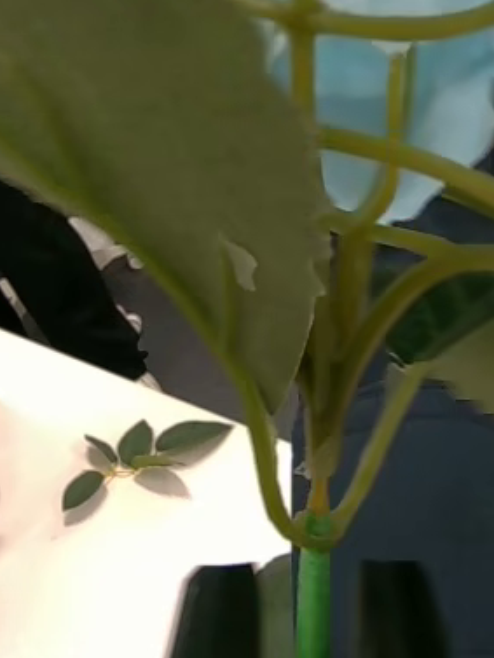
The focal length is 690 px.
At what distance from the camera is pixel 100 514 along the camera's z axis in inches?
24.19

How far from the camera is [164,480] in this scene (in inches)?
24.84

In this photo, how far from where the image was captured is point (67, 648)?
52.3cm

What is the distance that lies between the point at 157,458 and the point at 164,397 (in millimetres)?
90

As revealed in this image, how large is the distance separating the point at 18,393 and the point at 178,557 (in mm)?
299

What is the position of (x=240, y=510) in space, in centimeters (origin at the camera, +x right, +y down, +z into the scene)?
(-0.5, 14.8, 59.0)

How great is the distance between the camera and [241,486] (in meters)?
0.610

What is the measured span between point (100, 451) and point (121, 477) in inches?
1.55

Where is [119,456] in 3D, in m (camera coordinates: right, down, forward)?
(-0.116, 0.115, 0.656)

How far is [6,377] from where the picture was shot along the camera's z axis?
79.3 centimetres

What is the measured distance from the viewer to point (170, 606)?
1.747ft

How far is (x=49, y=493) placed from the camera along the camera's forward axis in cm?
64.3

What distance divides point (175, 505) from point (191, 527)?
30 millimetres

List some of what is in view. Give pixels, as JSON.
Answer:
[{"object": "blue flower stem", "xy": [311, 625]}]

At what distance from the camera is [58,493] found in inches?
25.24
